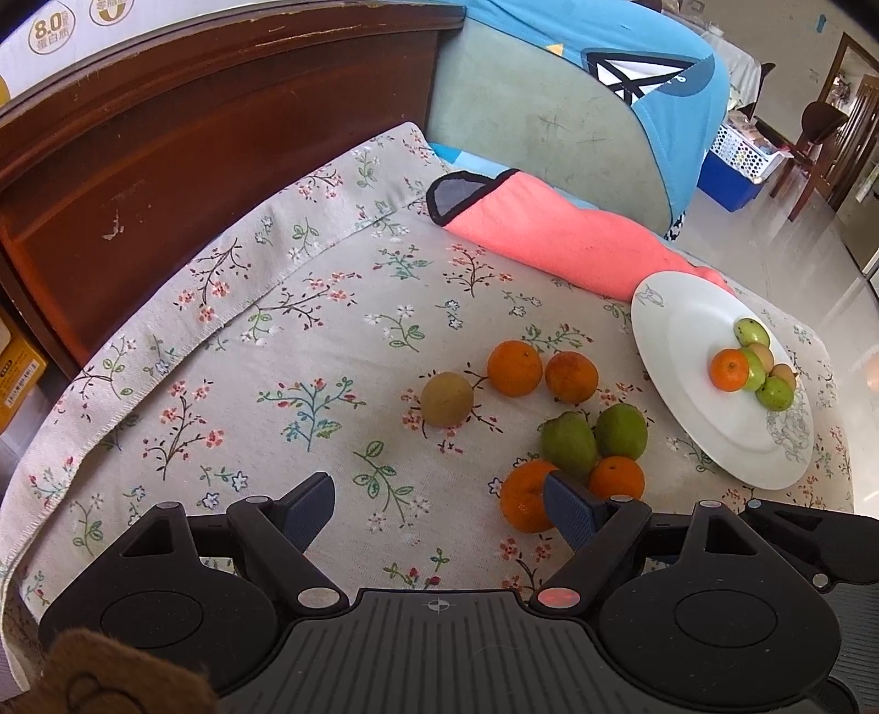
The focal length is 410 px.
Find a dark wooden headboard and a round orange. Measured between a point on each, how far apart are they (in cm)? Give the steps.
Dark wooden headboard: pixel (142, 152), depth ≈ 15.7 cm
Round orange: pixel (514, 368), depth ≈ 22.0 cm
Difference in the image plane ≈ 24.0 cm
Depth difference = 22.0 - 15.7 = 6.3 cm
Total distance = sqrt(difference in the image plane^2 + depth difference^2) = sqrt(24.0^2 + 6.3^2) = 24.8 cm
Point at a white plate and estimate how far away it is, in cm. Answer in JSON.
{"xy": [685, 318], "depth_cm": 29.4}
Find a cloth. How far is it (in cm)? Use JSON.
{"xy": [511, 214], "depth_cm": 30.2}
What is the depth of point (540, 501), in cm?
17.4
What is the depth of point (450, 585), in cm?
17.1
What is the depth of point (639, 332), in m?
0.260
